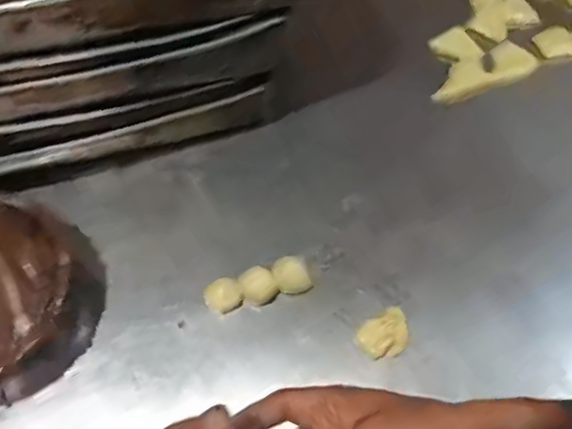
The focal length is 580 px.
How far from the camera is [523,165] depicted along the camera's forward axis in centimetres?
61.8

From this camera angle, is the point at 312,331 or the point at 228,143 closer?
the point at 312,331

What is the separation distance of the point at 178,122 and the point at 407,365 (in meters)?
0.317

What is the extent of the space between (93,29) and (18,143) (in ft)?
0.538

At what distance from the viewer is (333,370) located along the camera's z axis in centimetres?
51.7

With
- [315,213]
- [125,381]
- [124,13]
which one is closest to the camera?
[124,13]

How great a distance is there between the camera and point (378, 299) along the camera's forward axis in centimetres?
53.0

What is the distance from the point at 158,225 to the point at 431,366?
28.7cm

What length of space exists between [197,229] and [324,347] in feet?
0.560

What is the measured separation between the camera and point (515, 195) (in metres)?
0.609

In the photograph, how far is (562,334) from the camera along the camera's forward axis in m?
0.534

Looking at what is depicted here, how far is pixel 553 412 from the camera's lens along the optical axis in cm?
32.2

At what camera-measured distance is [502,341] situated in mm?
527

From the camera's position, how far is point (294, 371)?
0.519 m

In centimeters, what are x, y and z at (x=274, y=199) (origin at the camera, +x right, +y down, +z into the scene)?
(-1.1, -1.5, 58.6)

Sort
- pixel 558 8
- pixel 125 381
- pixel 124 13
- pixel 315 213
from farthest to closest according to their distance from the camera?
pixel 558 8
pixel 315 213
pixel 125 381
pixel 124 13

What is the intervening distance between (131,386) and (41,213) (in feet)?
0.569

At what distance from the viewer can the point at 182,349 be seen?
0.519m

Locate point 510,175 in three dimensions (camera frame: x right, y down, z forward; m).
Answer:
(0.236, -0.041, 0.616)

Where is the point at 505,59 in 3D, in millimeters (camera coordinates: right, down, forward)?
(247, -175, 658)

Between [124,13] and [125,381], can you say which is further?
[125,381]

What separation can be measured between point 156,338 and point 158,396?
0.050m
